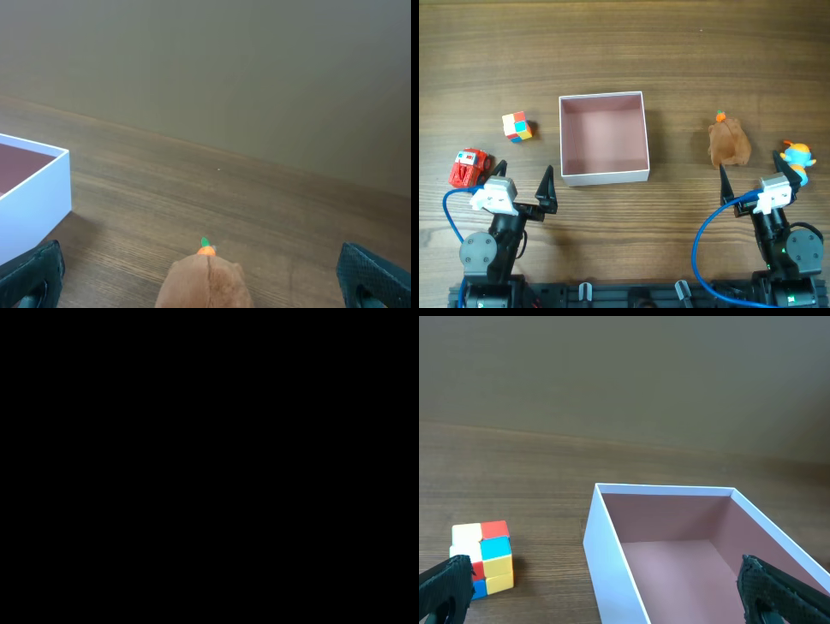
For the colourful cube at pixel (484, 558) versus the surface at (435, 611), closer to the camera is the surface at (435, 611).
The surface at (787, 565) has a depth from the camera of 303 millimeters.
The camera depth at the surface at (524, 412) is 566 millimeters.
The direct distance between the colourful cube at pixel (484, 558) and the surface at (595, 417) works out to 430 millimeters.
The surface at (533, 468) has a depth from the camera of 467 millimeters.
The actual distance between the surface at (510, 389) and the surface at (524, 412) is close to 51 millimeters.
